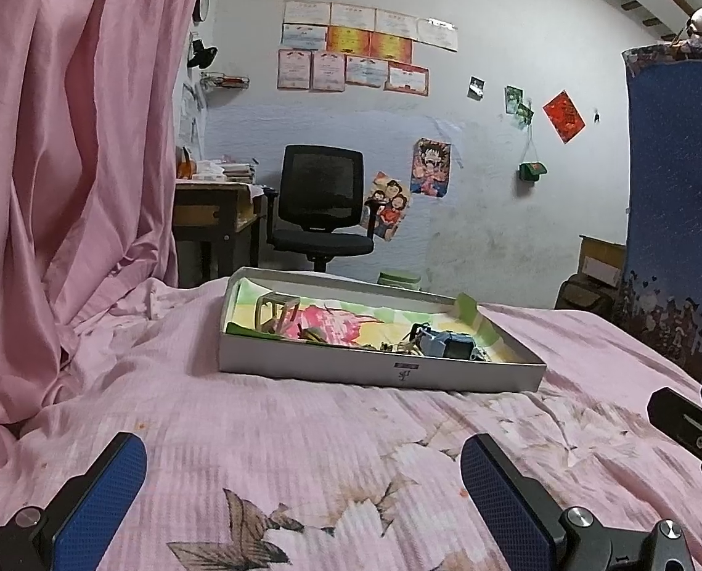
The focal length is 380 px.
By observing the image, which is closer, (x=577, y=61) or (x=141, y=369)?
(x=141, y=369)

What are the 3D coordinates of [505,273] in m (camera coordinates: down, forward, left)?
(-0.106, 2.548, -1.103)

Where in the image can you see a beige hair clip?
[277, 311]

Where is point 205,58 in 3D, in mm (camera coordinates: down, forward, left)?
(-1132, 1516, 658)

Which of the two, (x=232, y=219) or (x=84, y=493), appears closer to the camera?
(x=84, y=493)

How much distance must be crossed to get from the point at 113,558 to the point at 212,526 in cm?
4.9

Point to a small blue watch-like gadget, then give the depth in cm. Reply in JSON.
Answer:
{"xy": [452, 345], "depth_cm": 37.6}

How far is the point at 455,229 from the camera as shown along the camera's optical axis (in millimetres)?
2428

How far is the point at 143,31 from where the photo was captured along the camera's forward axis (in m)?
0.702

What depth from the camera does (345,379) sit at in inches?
12.64

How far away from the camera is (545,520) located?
0.204 feet

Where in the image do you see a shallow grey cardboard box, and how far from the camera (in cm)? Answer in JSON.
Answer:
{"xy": [372, 371], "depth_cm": 32.3}

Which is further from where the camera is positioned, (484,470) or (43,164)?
(43,164)

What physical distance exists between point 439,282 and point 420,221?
423 mm

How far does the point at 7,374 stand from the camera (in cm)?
28.9

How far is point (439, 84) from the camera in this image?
86.55 inches

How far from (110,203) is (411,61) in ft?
6.928

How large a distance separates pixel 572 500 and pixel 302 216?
1.974m

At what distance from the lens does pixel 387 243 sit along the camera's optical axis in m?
2.382

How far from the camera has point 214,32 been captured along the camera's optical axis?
190.2 cm
